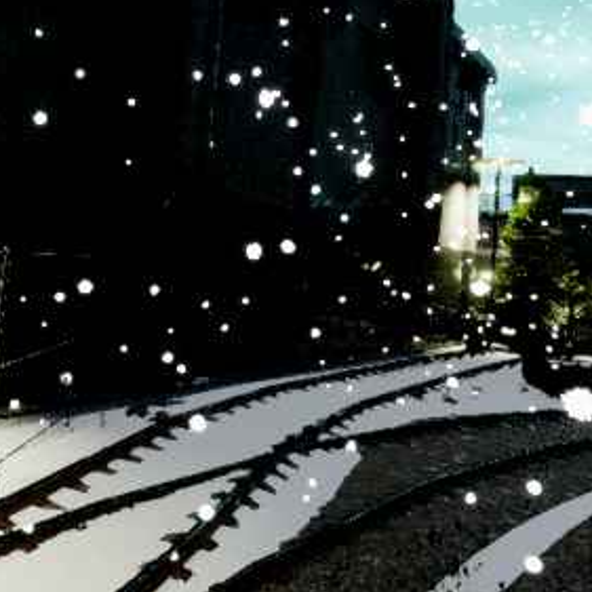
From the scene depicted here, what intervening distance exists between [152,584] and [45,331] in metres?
8.10

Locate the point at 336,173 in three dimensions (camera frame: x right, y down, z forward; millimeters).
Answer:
(1355, -4600, 24763)

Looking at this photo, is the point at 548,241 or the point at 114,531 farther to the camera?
the point at 548,241

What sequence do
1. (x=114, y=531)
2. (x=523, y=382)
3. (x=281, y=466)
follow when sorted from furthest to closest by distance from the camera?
(x=523, y=382), (x=281, y=466), (x=114, y=531)

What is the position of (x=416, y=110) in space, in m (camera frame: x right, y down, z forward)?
(5.28, -8.54, 30.69)

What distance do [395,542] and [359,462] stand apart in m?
3.31

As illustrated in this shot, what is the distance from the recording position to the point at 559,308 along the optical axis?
37.1 metres

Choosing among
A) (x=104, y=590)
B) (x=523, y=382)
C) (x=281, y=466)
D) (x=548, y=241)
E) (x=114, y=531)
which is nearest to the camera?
(x=104, y=590)

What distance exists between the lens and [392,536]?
909 cm

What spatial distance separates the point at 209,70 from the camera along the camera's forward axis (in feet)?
46.4

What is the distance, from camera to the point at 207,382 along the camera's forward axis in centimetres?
1810

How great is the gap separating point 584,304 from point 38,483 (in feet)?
112

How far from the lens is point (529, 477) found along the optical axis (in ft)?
42.3

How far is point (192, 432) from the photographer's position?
12.1 m

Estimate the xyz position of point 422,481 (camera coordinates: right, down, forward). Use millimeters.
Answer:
(1733, 2586, 10809)

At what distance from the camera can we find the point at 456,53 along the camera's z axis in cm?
3515

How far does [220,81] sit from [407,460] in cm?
1077

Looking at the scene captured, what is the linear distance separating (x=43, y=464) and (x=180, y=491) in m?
2.01

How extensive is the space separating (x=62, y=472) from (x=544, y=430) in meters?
12.1

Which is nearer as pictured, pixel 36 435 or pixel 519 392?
pixel 36 435

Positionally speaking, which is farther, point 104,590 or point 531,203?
point 531,203

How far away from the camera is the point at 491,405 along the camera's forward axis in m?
20.6

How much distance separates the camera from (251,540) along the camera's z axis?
8091mm
